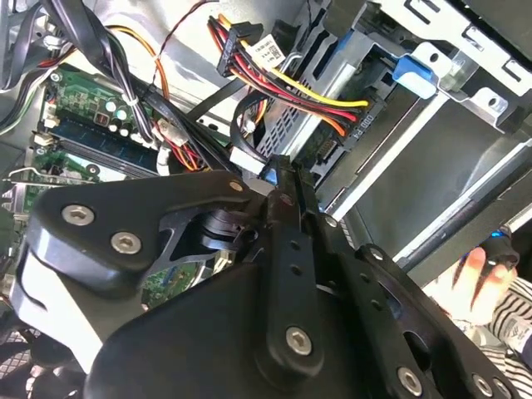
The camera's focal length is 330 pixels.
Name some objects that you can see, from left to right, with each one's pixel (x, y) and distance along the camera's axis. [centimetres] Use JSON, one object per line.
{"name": "green circuit board", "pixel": [58, 163], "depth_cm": 29.3}
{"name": "green circuit board", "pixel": [73, 91], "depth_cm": 25.8}
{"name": "black cable bundle", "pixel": [78, 24], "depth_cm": 14.0}
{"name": "green circuit board", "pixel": [159, 288], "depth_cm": 40.5}
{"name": "black cable bundle", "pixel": [215, 155], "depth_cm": 23.0}
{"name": "black power connector", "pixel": [251, 33], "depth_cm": 13.5}
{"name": "multicolored wire bundle", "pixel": [274, 84], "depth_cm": 14.1}

